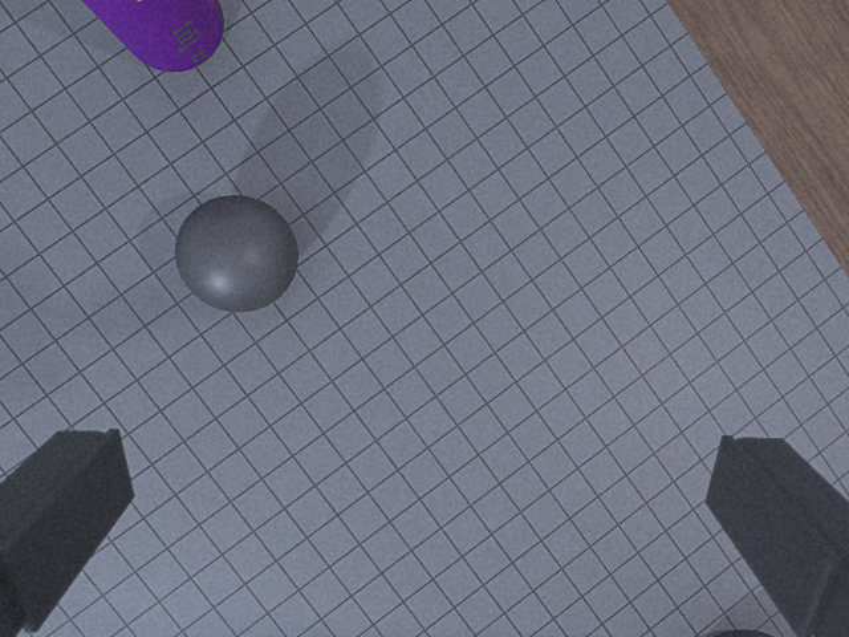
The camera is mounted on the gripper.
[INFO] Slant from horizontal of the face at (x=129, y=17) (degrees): 90°
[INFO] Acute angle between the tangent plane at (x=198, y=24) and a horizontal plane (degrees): 90°
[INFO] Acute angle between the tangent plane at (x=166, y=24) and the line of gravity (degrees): 0°
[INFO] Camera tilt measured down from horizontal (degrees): 85°
